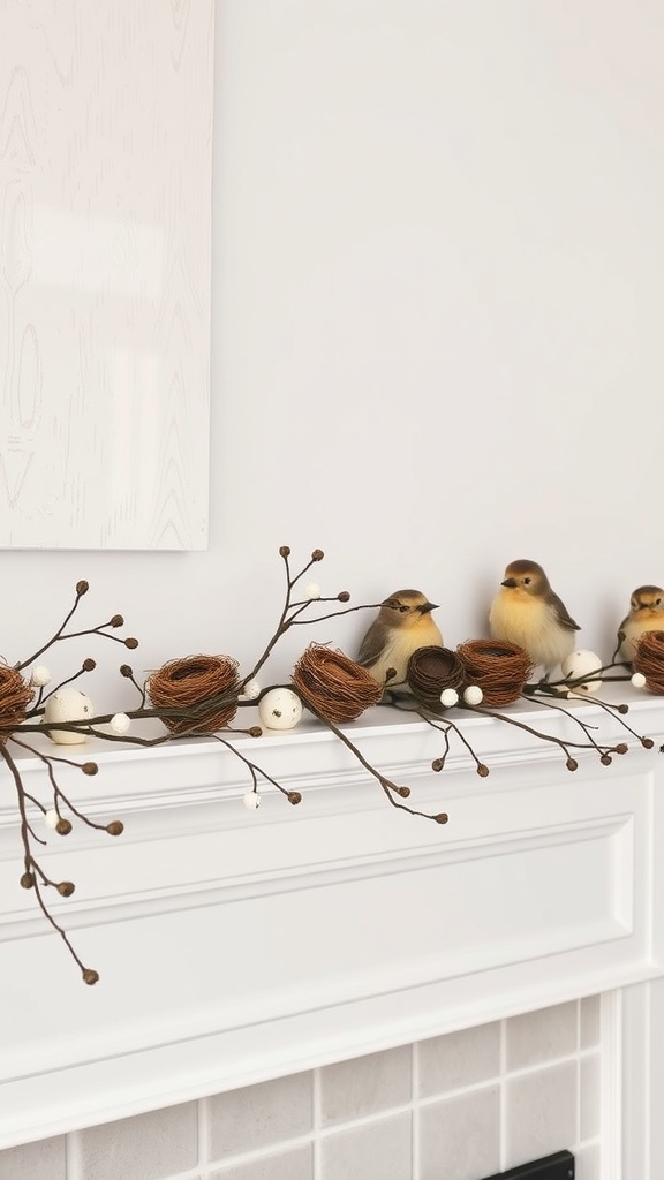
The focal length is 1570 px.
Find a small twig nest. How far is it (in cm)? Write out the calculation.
Position in the image: (195, 693)
Endpoints: (151, 700), (238, 686)
Size in pixels = sqrt((238 - 151)^2 + (700 - 686)^2) = 88 px
Real size ≈ 6.4 cm
Depth = focal length * real size / size in pixels = 1570 * 6.4 / 88 = 114.2 cm
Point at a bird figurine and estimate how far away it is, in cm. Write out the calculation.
Position in the image: (533, 617)
Endpoints: (507, 567), (558, 666)
Size in pixels = sqrt((558 - 507)^2 + (666 - 567)^2) = 111 px
Real size ≈ 9.6 cm
Depth = focal length * real size / size in pixels = 1570 * 9.6 / 111 = 135.8 cm
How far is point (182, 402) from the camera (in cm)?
123.1
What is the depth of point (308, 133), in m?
1.316
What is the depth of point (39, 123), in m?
1.175
